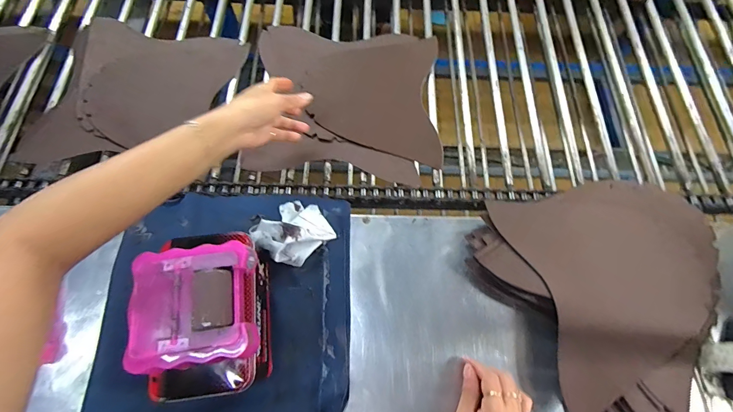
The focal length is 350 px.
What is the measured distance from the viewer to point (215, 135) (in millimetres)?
374

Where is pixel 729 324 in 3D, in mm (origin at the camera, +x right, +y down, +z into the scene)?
(478, 155, 456)

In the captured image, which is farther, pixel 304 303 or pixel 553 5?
pixel 553 5

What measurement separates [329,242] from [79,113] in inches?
18.02

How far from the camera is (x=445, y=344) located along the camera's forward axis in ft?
1.45

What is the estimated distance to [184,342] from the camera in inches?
12.18

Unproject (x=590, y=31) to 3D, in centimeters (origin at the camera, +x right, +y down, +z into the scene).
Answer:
(44.2, -34.4, 68.6)

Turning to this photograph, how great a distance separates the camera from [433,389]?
42.1 cm

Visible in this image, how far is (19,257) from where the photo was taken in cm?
26.6

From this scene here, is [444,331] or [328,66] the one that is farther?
[328,66]

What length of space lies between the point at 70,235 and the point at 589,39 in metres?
0.86

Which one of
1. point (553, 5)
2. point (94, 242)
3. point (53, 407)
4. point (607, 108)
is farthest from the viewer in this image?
point (553, 5)

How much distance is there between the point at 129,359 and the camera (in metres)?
0.30

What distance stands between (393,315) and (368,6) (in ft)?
1.90

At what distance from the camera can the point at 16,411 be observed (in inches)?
9.44

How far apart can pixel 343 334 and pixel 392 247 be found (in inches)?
5.14

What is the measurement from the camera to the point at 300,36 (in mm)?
637

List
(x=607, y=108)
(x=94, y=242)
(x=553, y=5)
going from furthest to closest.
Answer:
(x=553, y=5)
(x=607, y=108)
(x=94, y=242)

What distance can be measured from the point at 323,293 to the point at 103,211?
254mm

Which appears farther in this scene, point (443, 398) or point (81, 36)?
point (81, 36)

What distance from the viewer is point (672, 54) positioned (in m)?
0.65

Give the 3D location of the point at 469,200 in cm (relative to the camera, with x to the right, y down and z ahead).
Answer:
(15.9, -0.8, 53.6)

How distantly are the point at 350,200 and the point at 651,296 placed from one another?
15.85 inches
